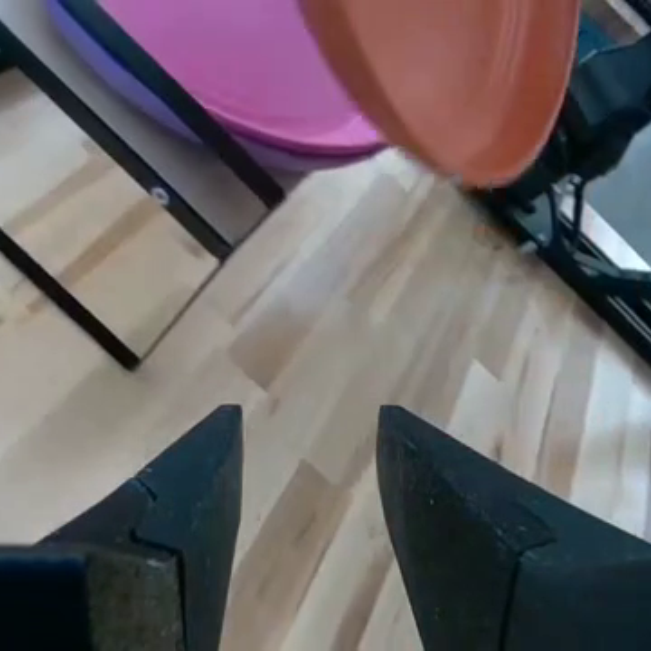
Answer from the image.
(1) Is the rust orange top plate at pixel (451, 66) left or right of the gripper, and by how much?
(A) right: 0.053 m (B) left: 0.053 m
Solution: (A)
(2) Teleop check — nudging the hand 0.27 m forward, would it still be short of the rust orange top plate?
(A) No (B) Yes
Solution: (A)
